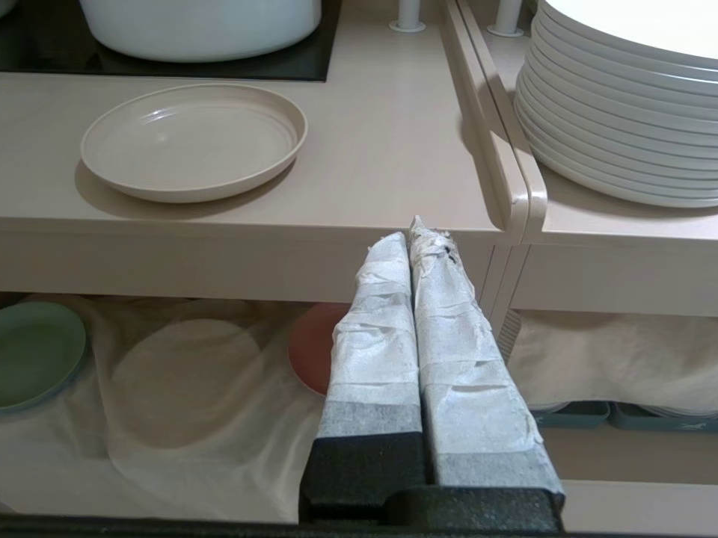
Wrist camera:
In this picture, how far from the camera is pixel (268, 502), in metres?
0.742 metres
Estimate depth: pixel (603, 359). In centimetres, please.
67.7 centimetres
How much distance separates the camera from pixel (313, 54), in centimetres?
62.2 centimetres
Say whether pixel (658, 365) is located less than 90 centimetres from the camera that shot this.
Yes
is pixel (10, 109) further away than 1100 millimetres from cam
No
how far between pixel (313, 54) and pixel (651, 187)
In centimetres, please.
43.3 centimetres
